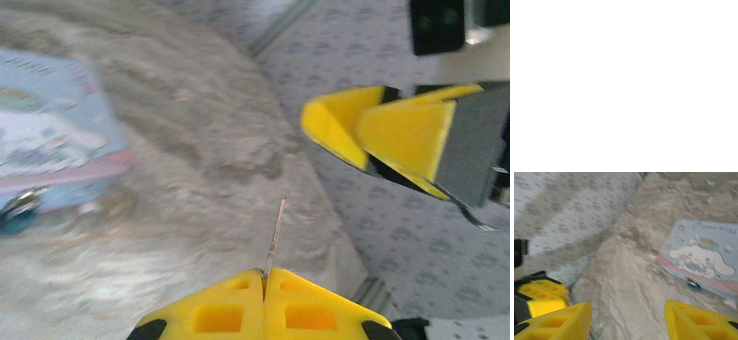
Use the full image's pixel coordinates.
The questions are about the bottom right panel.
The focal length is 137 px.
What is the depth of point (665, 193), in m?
0.530
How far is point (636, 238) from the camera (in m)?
0.522
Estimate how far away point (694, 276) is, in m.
0.259
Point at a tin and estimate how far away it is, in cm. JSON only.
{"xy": [703, 256], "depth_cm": 26.7}
